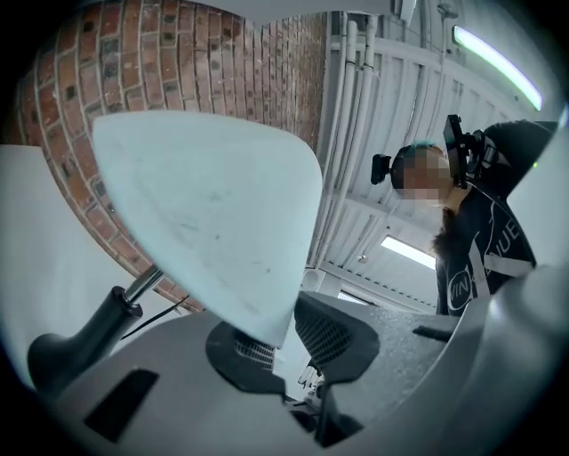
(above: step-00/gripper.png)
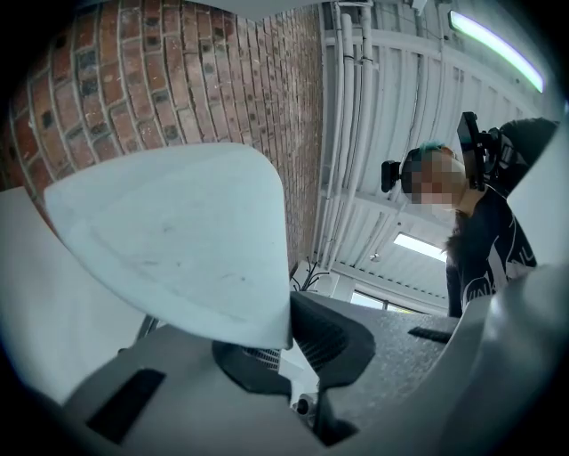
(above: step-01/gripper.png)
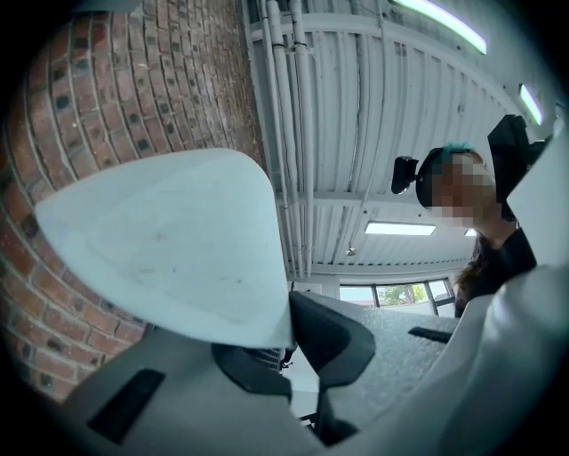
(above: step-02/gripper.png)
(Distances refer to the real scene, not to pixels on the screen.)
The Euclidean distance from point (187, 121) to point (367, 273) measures 3.52 meters.
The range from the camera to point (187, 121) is 0.37 meters.
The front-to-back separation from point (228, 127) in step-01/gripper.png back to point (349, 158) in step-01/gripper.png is 1.04 meters.
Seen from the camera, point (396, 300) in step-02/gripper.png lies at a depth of 2.42 meters.
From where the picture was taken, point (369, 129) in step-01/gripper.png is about 1.24 meters away.
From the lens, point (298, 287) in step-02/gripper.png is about 1.45 meters away.
